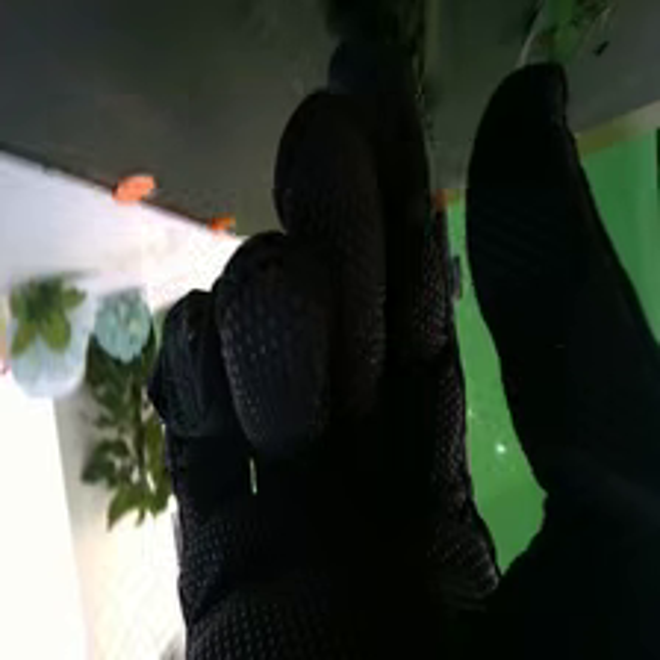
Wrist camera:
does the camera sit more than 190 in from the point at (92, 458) No.
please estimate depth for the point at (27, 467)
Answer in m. 2.351 m.
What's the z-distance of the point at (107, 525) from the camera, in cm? 258.4 cm.
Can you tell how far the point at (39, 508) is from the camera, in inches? 93.1 in.
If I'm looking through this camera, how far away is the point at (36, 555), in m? 2.373 m.
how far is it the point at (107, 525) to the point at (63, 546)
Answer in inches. 10.8 in.
